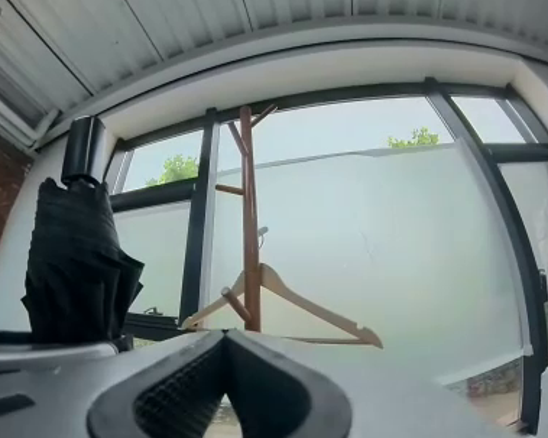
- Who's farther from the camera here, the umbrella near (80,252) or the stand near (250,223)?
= stand
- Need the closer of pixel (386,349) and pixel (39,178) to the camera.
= pixel (386,349)
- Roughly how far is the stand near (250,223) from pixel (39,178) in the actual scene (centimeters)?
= 221.7
